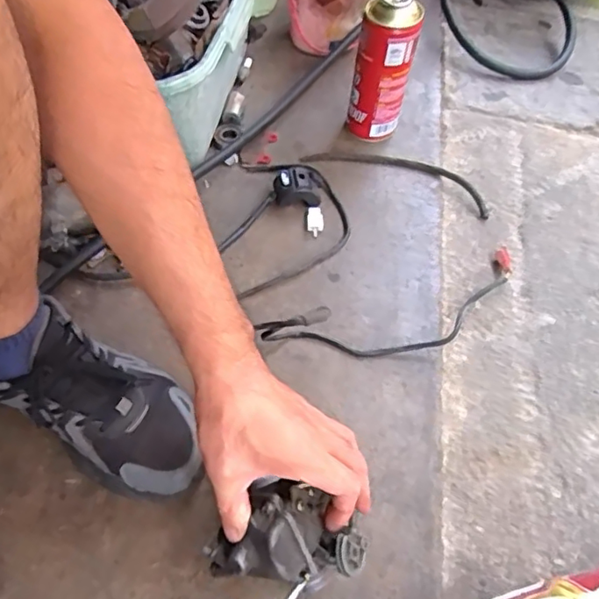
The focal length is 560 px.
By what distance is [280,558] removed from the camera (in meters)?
0.382

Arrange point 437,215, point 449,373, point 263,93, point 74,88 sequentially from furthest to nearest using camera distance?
point 263,93 > point 437,215 > point 449,373 > point 74,88

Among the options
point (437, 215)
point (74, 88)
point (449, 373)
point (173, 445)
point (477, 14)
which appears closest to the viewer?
point (74, 88)

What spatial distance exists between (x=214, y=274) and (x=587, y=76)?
2.552 ft

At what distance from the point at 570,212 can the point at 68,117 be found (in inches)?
25.08

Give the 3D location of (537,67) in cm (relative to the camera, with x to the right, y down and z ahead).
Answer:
(34.9, -34.5, 87.7)

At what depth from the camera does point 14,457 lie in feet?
1.627

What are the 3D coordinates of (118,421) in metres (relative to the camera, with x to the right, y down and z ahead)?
(-0.152, 0.102, 0.455)

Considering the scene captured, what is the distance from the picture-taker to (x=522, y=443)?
56.4 centimetres

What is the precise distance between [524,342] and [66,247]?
51.4 centimetres

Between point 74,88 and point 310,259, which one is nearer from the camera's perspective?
point 74,88

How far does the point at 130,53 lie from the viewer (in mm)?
315

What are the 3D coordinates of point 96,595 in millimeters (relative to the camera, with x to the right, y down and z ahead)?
(-167, 243, 446)

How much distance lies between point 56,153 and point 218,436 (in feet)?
0.679

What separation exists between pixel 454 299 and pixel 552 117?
1.225 feet

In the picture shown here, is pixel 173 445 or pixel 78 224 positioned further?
pixel 78 224

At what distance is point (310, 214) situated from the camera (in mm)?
674

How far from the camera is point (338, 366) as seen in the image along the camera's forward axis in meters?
0.572

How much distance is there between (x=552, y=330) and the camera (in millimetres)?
638

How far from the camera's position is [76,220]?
60.6cm

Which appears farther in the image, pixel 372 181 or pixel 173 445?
pixel 372 181

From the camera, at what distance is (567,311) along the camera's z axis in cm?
65.6

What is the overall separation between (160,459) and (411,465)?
22.6cm
